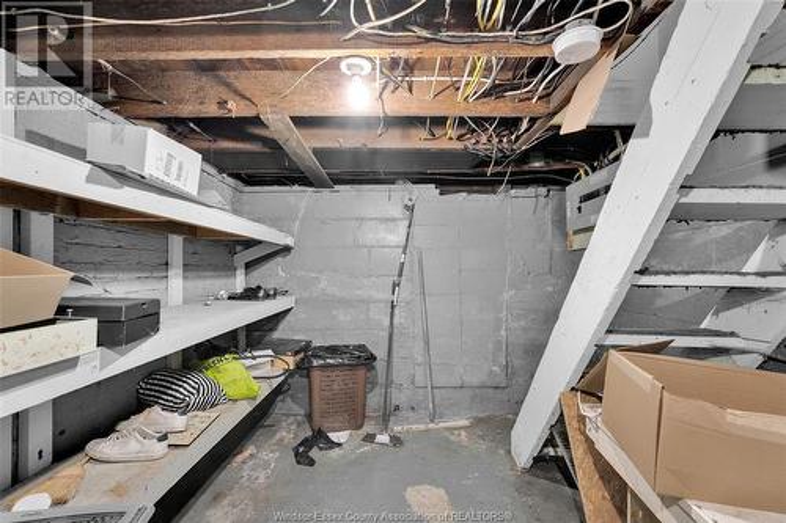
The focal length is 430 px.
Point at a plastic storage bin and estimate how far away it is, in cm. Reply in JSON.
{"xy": [337, 385], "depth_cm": 258.8}
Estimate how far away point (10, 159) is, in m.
0.969
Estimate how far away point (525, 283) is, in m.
2.917
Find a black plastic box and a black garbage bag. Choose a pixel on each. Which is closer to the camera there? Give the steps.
Black plastic box: pixel (117, 318), depth ~ 123.6 cm
Black garbage bag: pixel (337, 357), depth ~ 258.1 cm
Comparison: 123.6 < 258.1
Answer: black plastic box
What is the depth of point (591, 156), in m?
2.417
